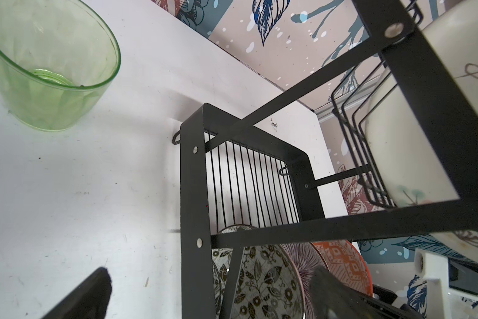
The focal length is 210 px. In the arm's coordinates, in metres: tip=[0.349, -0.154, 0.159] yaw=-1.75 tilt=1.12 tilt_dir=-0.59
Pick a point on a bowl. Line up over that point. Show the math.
Bowl: pixel (49, 43)
Going straight down, the gripper lands at: (105, 280)
Gap right in the picture ≈ -0.102 m
Gap up in the picture ≈ 0.180 m
Picture right, in the arm's axes = (cos(yaw), sin(yaw)) = (cos(-1.75), sin(-1.75)) = (-0.178, -0.984)
Picture up, in the arm's axes = (-sin(yaw), cos(yaw)) = (0.984, -0.178)
Move = gap right × picture right + gap up × picture up = -0.102 × (-0.178, -0.984) + 0.180 × (0.984, -0.178) = (0.195, 0.068) m
New position = tip + move = (0.349, -0.154) + (0.195, 0.068) = (0.544, -0.086) m
Distance to move = √(0.195² + 0.068²) = 0.207 m
Lined up before the move (within 0.02 m)? 0.207 ≥ 0.02, so no
